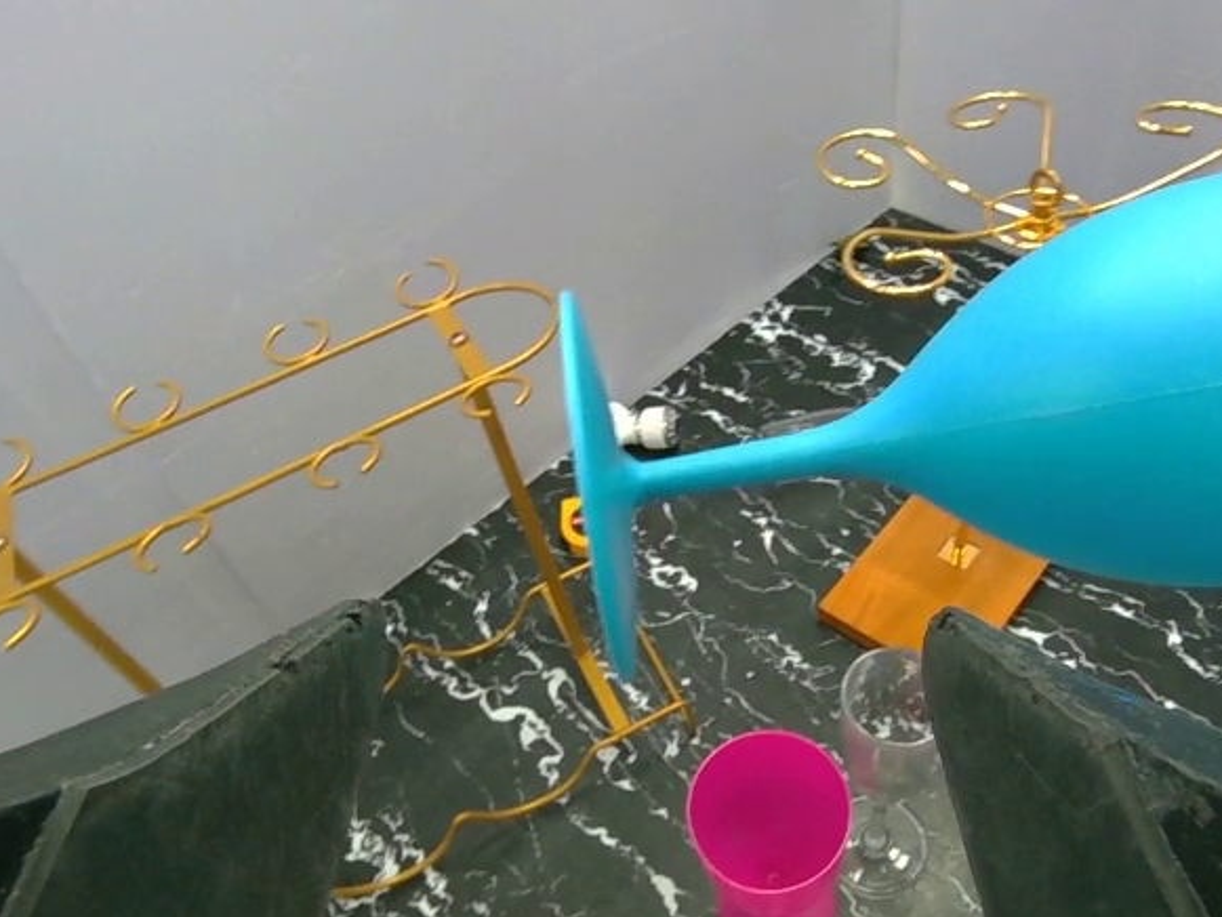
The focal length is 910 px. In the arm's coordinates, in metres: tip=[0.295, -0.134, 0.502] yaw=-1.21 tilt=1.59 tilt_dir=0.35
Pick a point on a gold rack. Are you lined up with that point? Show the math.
Gold rack: pixel (22, 587)
Spot straight below the gripper: below the picture
Error right in the picture: about -0.315 m
Error up in the picture: about 0.162 m
Picture right, in the arm's axes = (cos(yaw), sin(yaw)) = (cos(-1.21), sin(-1.21)) = (0.353, -0.936)
Picture up, in the arm's axes = (-sin(yaw), cos(yaw)) = (0.936, 0.353)
Move = error right * picture right + error up * picture up = -0.315 * (0.353, -0.936) + 0.162 * (0.936, 0.353) = (0.040, 0.352) m
Target = tip + move = (0.295, -0.134) + (0.040, 0.352) = (0.335, 0.218) m
Length of the move = sqrt(0.040^2 + 0.352^2) = 0.354 m
Lined up (within 0.02 m)? 0.354 >= 0.02, so no
